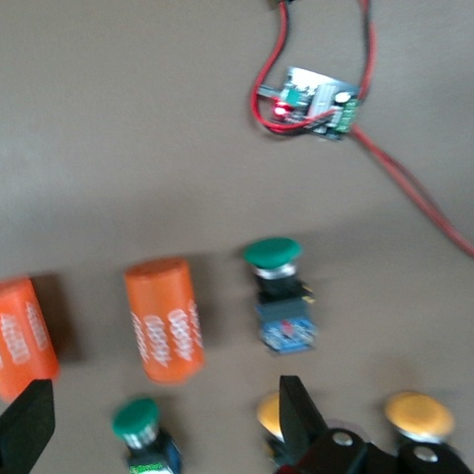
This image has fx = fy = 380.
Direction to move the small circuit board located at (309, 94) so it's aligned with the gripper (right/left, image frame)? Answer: Left
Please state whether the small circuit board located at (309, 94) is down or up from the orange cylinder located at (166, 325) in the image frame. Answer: Up
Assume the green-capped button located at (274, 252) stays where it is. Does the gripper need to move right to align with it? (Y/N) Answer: Y
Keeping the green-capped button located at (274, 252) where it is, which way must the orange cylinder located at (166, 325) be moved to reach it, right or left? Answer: Right
